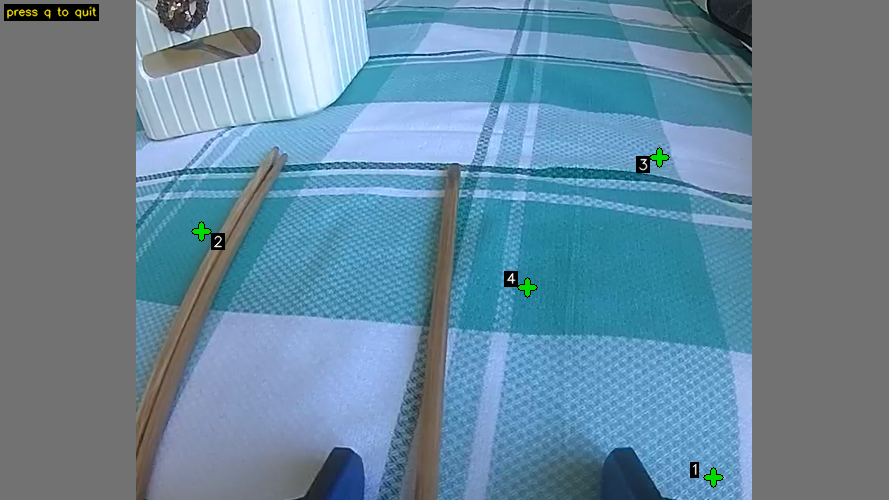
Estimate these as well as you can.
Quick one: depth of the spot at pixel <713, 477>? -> The z-distance from the camera to the spot at pixel <713, 477> is 10.2 centimetres.
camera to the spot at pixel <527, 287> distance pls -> The range from the camera to the spot at pixel <527, 287> is 16.0 centimetres.
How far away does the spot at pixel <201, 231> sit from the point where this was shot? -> From the viewpoint of this photo, the spot at pixel <201, 231> is 20.1 centimetres away.
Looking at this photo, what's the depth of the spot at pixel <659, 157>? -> The distance from the camera to the spot at pixel <659, 157> is 22.0 centimetres.
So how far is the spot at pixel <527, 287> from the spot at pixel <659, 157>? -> The spot at pixel <527, 287> and the spot at pixel <659, 157> sit about 11.7 centimetres from each other.
